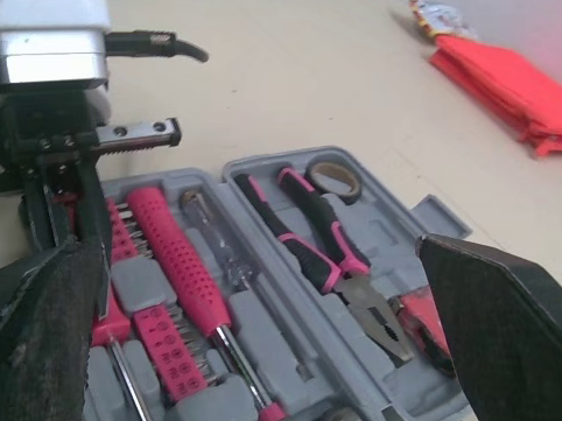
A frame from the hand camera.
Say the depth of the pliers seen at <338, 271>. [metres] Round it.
Approximately 0.27 m.

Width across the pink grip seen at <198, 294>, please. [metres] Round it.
I'd estimate 0.02 m.

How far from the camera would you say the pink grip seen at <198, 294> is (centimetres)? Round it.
It's 23 cm away.

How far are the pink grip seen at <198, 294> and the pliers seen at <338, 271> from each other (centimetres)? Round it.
I get 9 cm.

